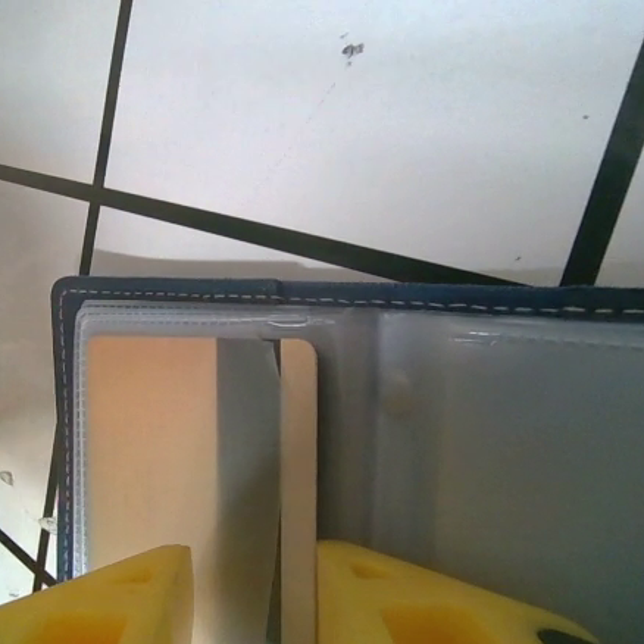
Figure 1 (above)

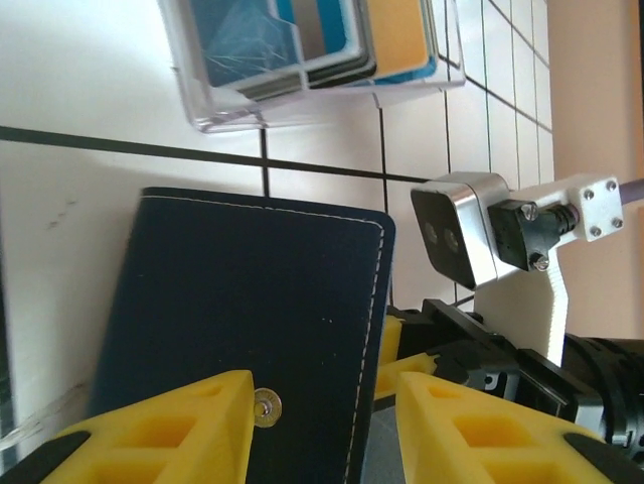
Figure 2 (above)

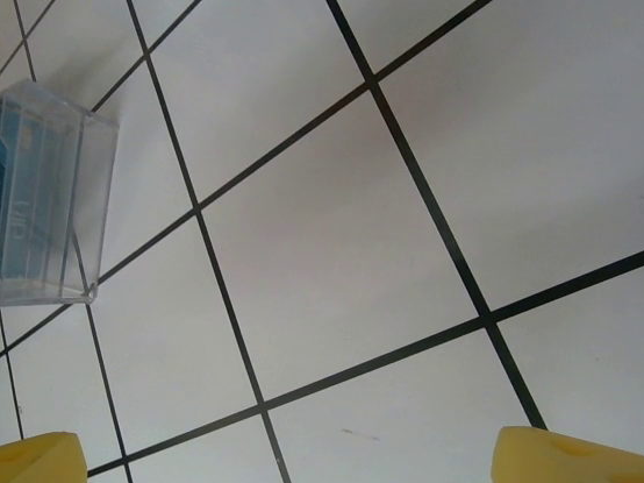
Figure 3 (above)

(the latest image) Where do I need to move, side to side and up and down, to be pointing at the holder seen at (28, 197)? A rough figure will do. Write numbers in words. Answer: Twelve centimetres left, one centimetre up
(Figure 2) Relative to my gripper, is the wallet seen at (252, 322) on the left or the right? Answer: Left
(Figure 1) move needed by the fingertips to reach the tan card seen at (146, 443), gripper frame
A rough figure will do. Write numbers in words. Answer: Two centimetres left, one centimetre up, two centimetres forward
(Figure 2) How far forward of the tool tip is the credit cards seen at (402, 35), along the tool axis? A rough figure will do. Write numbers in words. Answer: Eleven centimetres
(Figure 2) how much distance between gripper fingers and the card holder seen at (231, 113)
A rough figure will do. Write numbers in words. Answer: Twelve centimetres
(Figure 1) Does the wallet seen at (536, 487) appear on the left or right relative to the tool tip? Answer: Right
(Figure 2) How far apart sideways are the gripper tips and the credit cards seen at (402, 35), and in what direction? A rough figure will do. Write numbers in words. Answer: Three centimetres right
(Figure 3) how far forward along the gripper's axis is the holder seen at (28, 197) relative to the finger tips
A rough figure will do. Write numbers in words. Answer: Fifteen centimetres
